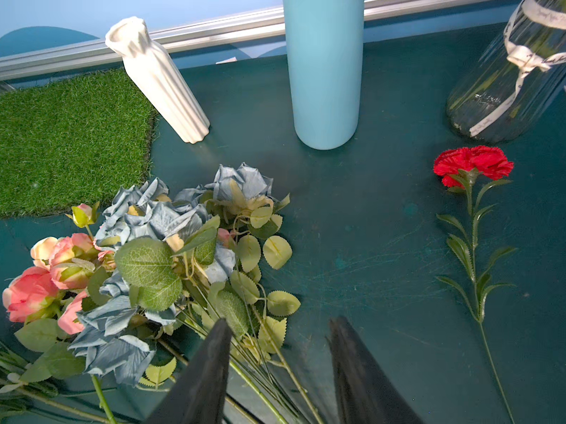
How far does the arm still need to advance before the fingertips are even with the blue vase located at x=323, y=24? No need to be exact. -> roughly 20 cm
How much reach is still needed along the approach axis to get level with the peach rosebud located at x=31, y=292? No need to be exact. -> roughly 18 cm
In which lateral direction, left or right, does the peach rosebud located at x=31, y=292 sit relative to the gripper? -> left
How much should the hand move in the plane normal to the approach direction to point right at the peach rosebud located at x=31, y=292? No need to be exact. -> left 34 cm and down 17 cm
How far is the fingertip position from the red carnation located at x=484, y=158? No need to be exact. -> roughly 32 cm
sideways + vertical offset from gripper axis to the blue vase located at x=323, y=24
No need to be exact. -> right 4 cm and up 13 cm
